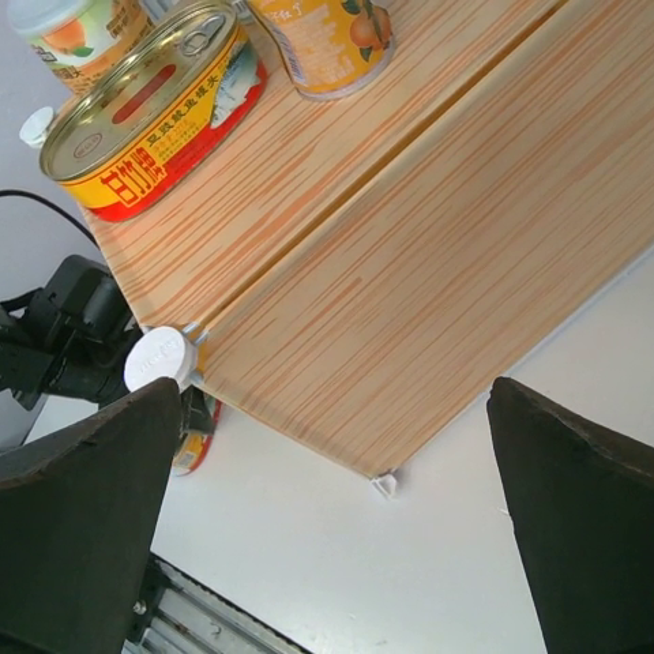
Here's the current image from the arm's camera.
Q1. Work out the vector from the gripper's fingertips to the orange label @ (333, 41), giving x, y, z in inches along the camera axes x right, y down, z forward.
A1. -0.1, -6.4, 4.7

